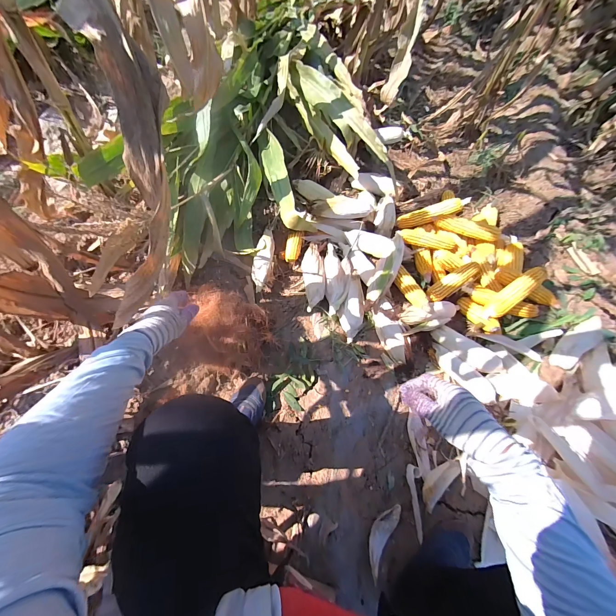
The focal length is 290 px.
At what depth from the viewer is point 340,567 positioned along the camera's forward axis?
0.592m

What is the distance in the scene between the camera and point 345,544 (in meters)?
0.610

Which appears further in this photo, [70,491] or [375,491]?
[375,491]

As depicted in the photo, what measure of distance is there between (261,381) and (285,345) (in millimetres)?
120

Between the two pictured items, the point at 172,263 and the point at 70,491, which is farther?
the point at 172,263

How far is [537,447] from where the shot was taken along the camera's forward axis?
61.2 centimetres

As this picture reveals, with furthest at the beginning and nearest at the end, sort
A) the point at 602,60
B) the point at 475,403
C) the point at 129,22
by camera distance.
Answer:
1. the point at 602,60
2. the point at 129,22
3. the point at 475,403

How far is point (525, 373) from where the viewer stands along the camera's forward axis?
0.691 meters

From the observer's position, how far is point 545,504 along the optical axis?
10.39 inches

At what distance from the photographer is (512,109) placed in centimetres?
123.8

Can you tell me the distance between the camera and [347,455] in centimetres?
68.7

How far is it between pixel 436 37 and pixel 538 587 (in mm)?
1961

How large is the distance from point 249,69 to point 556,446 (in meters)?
1.342

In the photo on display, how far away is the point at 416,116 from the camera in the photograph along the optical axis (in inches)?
47.32

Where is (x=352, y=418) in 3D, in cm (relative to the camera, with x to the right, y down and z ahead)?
(11.1, 27.5, 72.1)

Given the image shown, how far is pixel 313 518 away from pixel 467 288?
0.678 metres

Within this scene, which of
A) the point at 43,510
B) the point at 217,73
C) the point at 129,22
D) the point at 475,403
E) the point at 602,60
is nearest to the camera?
the point at 43,510

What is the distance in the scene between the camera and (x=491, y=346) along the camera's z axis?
0.774 m

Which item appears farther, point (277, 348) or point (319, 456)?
point (277, 348)

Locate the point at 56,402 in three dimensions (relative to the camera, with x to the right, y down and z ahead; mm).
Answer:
(-252, 94, 290)

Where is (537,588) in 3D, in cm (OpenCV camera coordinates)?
(20.6, 25.2, 26.0)

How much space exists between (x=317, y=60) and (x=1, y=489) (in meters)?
1.381

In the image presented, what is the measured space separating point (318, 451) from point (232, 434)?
44.1 centimetres
